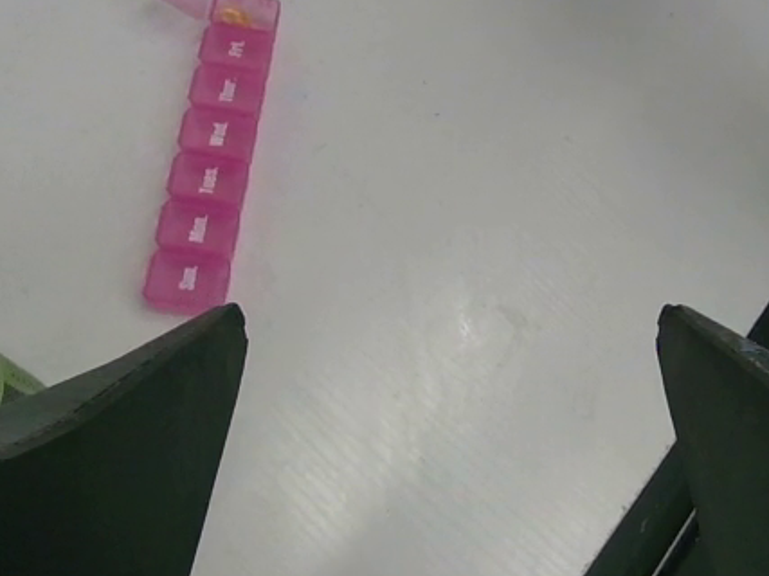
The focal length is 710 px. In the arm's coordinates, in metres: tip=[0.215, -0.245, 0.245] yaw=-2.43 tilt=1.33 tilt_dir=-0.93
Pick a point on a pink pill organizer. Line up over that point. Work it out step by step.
Pink pill organizer: pixel (188, 278)
Spot straight below the gripper: (341, 461)
Gap right in the picture ≈ -0.083 m
Gap up in the picture ≈ 0.082 m
Picture right, in the arm's axes = (cos(yaw), sin(yaw)) = (cos(-2.43), sin(-2.43)) = (-0.757, -0.653)
Picture up, in the arm's axes = (-sin(yaw), cos(yaw)) = (0.653, -0.757)
Move = gap right × picture right + gap up × picture up = -0.083 × (-0.757, -0.653) + 0.082 × (0.653, -0.757) = (0.116, -0.008) m
New position = tip + move = (0.215, -0.245) + (0.116, -0.008) = (0.331, -0.253) m
Length of the move = √(0.116² + (-0.008)²) = 0.116 m
Lined up already (within 0.02 m)? 0.116 ≥ 0.02, so no
